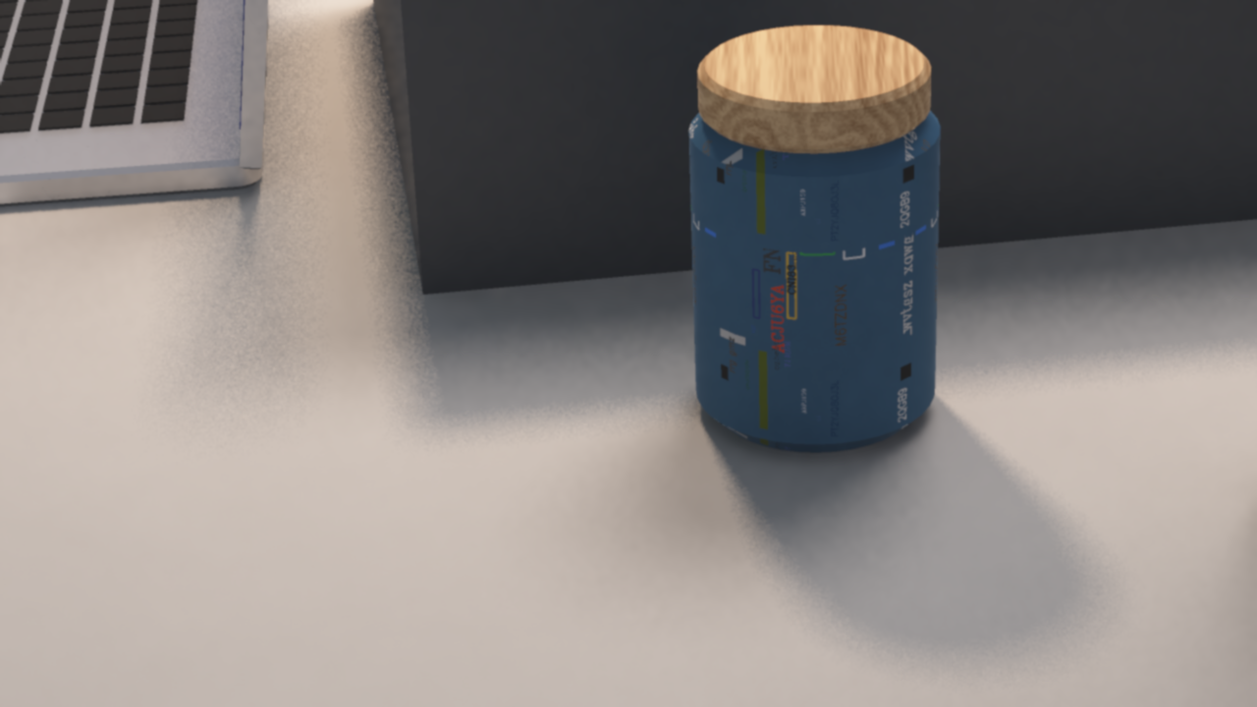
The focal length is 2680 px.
Which of the two, the spot at (1070,111) or the jar at (815,237), is further from the camera? Reply in plain English. -> The spot at (1070,111) is further.
What distance separates the spot at (157,273) from the camera? Reply in plain English. -> Its depth is about 35.9 inches.
Distance between the jar at (815,237) and the spot at (740,329) please
Reply in plain English. -> It comes to 1.5 inches.
The spot at (34,334) — depth? Reply in plain English. -> Approximately 34.3 inches.
For this image, is the camera closer to the spot at (740,329) or not, when compared with the spot at (1062,276)? -> Yes.
Camera-to-spot at (1011,202) range? Reply in plain English. -> 35.6 inches from the camera.
